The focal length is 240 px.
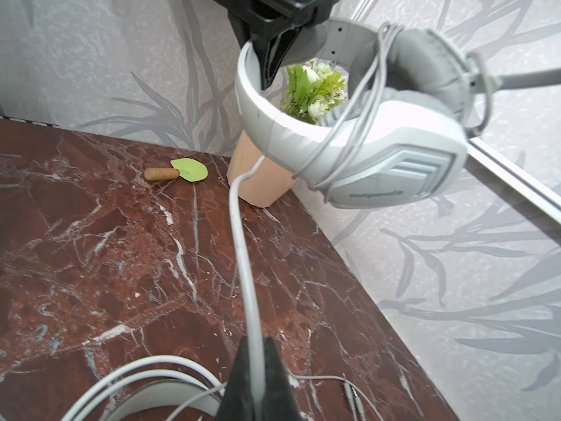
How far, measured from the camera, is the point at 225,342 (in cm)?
34.6

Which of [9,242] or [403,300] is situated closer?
[9,242]

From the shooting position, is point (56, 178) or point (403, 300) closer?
point (56, 178)

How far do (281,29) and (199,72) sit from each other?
1.531 feet

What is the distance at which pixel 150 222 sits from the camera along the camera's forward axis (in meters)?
0.401

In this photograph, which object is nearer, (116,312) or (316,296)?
(116,312)

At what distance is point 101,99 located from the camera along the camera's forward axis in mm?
488

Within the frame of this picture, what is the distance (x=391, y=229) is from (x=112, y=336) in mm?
652

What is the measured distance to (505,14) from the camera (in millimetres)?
539

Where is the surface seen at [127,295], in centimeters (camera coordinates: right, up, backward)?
(-21.1, -11.0, -30.3)

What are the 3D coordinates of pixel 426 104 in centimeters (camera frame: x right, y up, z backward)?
(9.8, 6.8, -17.5)

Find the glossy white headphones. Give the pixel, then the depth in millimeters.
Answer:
(151,395), 234 millimeters

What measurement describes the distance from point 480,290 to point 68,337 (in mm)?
745

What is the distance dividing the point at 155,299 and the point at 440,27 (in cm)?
80.8

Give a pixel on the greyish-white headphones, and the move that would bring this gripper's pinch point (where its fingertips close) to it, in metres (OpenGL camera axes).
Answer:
(385, 160), offset (0.082, 0.083, -0.078)

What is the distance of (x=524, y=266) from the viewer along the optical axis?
0.527 m

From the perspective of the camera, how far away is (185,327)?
32.4cm

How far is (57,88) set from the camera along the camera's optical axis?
1.418 ft

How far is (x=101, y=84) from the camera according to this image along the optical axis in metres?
0.471
